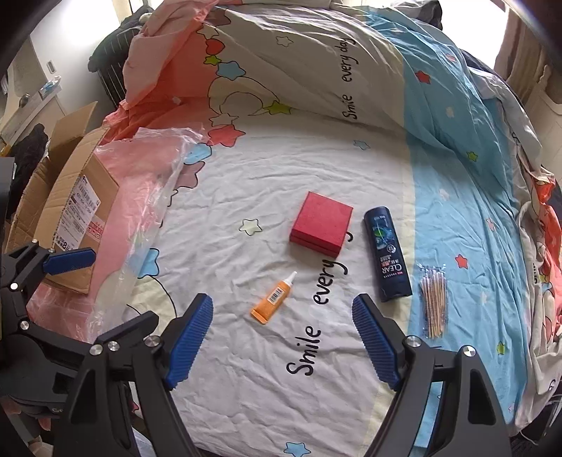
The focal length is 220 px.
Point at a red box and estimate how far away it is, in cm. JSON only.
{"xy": [321, 224], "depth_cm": 27.4}
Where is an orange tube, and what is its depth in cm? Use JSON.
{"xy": [274, 298], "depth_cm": 25.8}
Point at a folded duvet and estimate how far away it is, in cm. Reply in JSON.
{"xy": [316, 63], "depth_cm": 32.0}
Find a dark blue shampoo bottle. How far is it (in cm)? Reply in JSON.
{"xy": [386, 254], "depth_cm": 26.4}
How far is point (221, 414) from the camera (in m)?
0.202
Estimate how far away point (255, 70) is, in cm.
35.9
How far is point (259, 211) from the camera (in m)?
0.322
